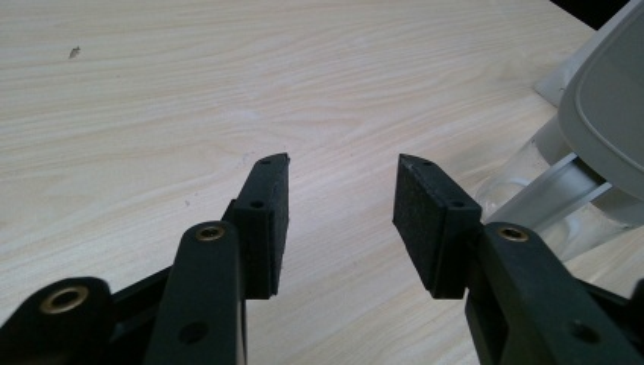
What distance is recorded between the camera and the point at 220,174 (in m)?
0.222

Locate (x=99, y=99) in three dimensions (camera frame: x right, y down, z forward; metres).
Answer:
(-0.161, -0.060, 0.237)

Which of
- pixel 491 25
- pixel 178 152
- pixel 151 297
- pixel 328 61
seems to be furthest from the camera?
pixel 491 25

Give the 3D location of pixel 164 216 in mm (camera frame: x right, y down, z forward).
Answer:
(-94, 20, 196)

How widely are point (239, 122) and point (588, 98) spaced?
0.692 ft

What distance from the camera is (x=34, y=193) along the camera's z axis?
0.617ft

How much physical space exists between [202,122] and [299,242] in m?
0.118

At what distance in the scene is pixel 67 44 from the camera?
0.859ft

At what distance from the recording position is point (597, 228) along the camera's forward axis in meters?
0.181

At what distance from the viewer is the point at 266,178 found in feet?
0.311

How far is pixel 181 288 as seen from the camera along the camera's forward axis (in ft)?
0.193

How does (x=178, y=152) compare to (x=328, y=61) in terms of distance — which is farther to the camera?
(x=328, y=61)

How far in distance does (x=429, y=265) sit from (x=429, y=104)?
261 millimetres

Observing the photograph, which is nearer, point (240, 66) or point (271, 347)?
point (271, 347)

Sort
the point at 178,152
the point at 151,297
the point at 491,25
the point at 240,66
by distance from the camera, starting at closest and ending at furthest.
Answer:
the point at 151,297 < the point at 178,152 < the point at 240,66 < the point at 491,25

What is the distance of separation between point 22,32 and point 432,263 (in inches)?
13.65

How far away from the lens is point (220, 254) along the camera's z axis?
0.068m

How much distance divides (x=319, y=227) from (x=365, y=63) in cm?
19.7

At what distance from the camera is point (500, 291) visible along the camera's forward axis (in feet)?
0.205

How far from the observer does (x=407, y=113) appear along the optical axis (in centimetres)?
30.1

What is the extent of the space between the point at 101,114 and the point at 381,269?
219 millimetres

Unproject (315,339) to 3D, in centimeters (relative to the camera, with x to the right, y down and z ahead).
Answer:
(-0.4, 8.3, 17.4)

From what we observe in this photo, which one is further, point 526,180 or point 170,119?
point 170,119
